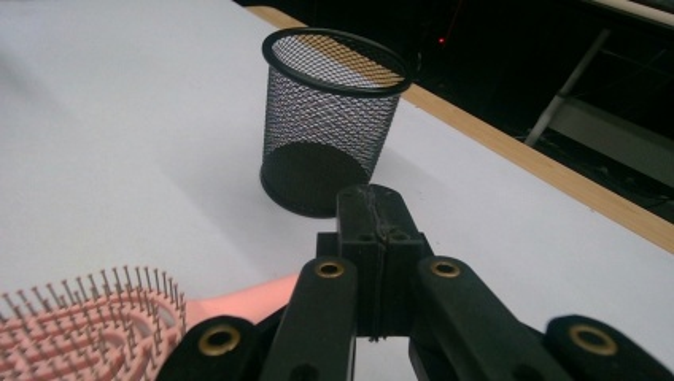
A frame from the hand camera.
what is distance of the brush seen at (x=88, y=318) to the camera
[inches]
Approximately 6.0 in.
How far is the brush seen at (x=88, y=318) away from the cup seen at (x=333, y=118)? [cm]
15.1 cm or so.
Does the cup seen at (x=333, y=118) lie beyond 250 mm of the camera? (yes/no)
No
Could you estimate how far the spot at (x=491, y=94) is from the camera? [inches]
62.6 in.
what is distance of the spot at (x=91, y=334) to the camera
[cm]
Around 14.9 cm.
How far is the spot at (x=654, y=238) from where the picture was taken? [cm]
The depth is 32.7 cm.
